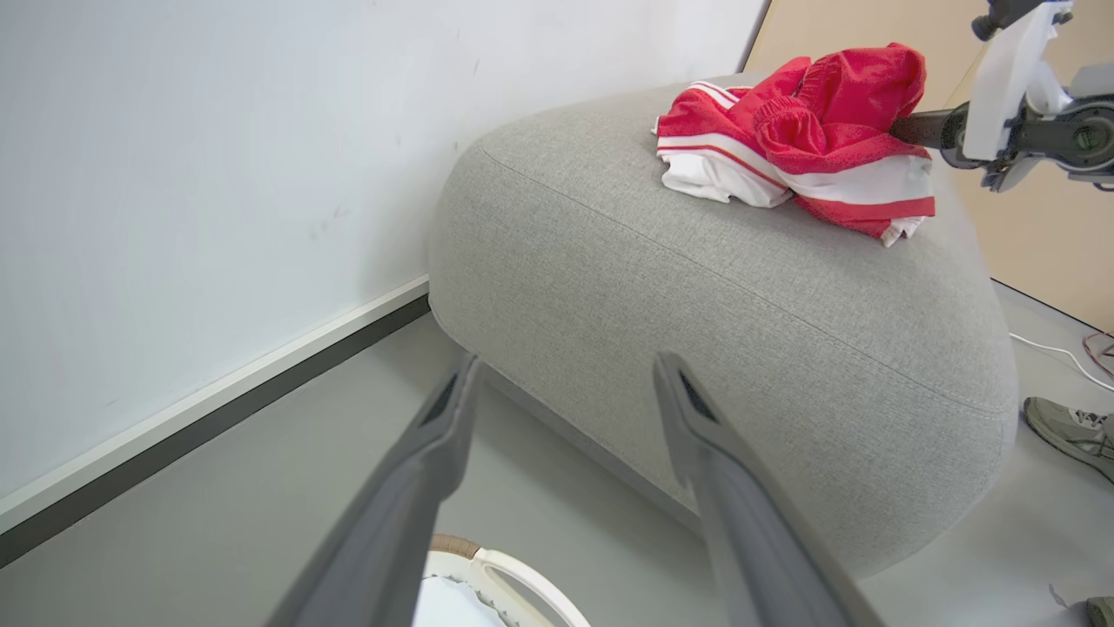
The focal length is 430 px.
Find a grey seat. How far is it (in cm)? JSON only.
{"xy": [741, 288], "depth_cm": 32.7}
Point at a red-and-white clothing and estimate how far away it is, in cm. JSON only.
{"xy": [801, 131], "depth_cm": 32.6}
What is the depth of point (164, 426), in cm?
41.6
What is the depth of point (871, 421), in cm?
29.6
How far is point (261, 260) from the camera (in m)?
0.43
